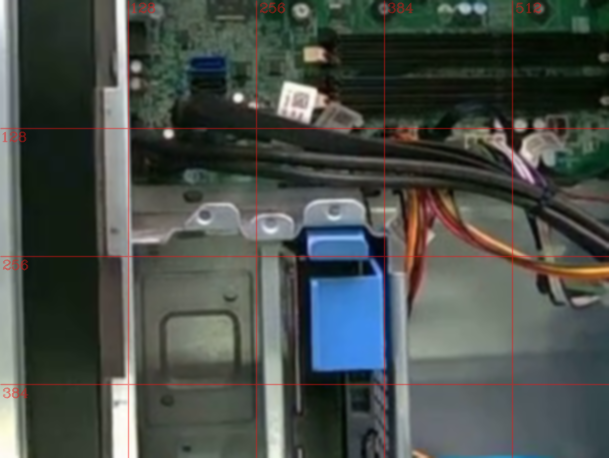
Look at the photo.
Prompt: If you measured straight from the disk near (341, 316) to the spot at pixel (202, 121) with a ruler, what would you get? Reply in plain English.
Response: They're about 0.116 metres apart.

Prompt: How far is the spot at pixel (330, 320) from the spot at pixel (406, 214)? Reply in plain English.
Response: That's roughly 0.098 metres.

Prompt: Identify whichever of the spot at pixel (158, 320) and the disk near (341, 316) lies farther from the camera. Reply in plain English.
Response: The spot at pixel (158, 320) is further away.

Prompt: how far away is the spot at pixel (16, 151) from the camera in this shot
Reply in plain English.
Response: Estimated at 0.200 metres.

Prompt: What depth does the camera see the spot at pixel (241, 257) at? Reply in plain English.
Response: Close to 0.370 metres.

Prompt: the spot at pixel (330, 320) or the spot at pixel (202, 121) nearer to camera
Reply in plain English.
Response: The spot at pixel (330, 320) is in front.

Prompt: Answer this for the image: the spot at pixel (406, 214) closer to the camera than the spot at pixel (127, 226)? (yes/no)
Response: no

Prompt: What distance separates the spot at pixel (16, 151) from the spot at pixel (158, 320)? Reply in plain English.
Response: Straight line: 0.181 metres.

